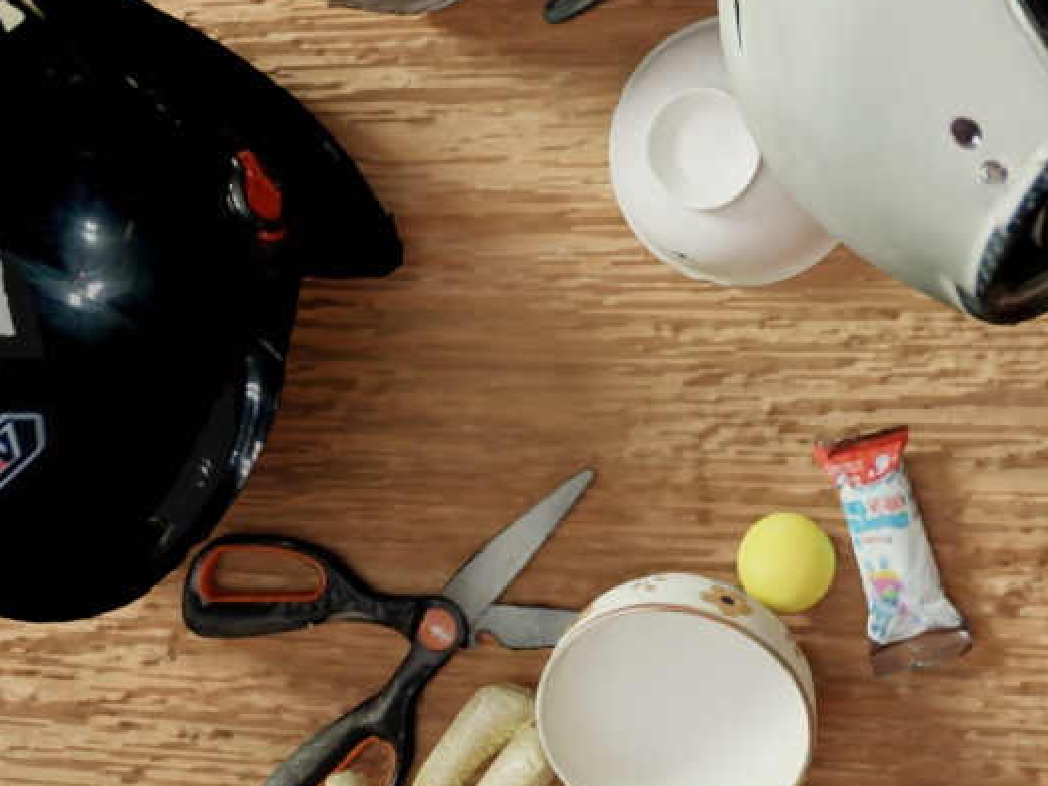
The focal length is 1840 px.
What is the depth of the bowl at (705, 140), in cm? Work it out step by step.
Edges: (652, 49), (777, 282)
Physical size ≈ 11.0 cm
Size in the image = √((777 − 652)² + (282 − 49)²) = 264 px
Depth = focal length × physical size / size in the image = 1840 × 11.0 / 264 = 76.7 cm
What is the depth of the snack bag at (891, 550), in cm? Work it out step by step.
Edges: (859, 435), (926, 666)
Physical size ≈ 10.0 cm
Size in the image = √((926 − 859)² + (666 − 435)²) = 241 px
Depth = focal length × physical size / size in the image = 1840 × 10.0 / 241 = 76.3 cm
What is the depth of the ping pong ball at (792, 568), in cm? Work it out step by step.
Edges: (786, 511), (786, 613)
Physical size ≈ 4.3 cm
Size in the image = 613 − 511 = 102 px
Depth = focal length × physical size / size in the image = 1840 × 4.3 / 102 = 77.6 cm
